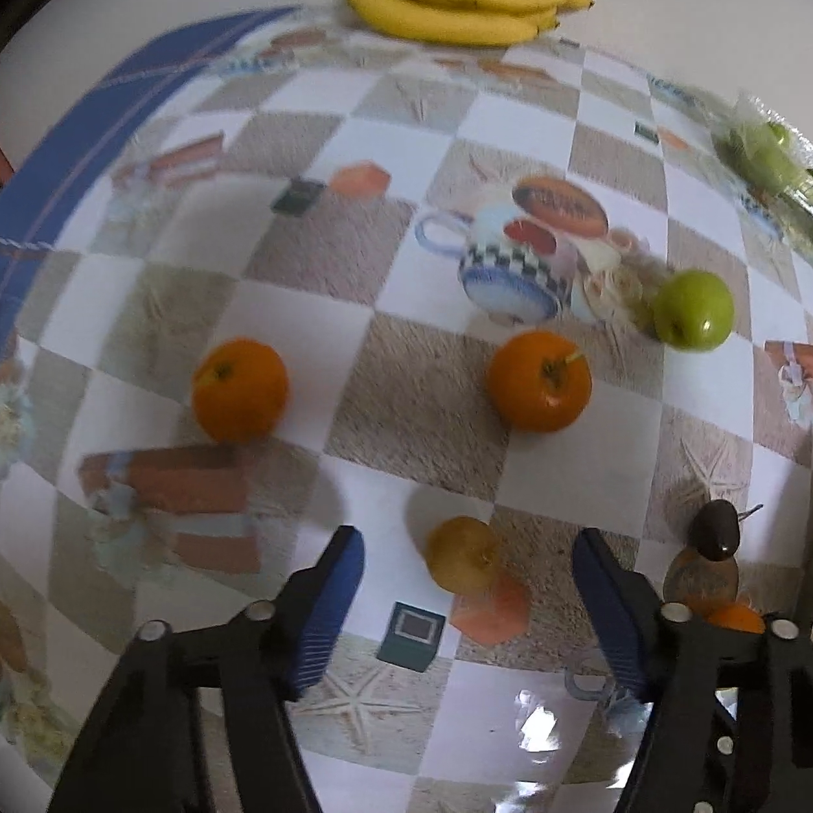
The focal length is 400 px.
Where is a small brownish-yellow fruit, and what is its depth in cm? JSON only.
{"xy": [462, 548], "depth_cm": 12.1}
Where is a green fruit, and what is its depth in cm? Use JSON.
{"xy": [692, 308], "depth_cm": 14.5}
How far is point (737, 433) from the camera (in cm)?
17.2
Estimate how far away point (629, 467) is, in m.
0.158
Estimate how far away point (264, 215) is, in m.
0.156
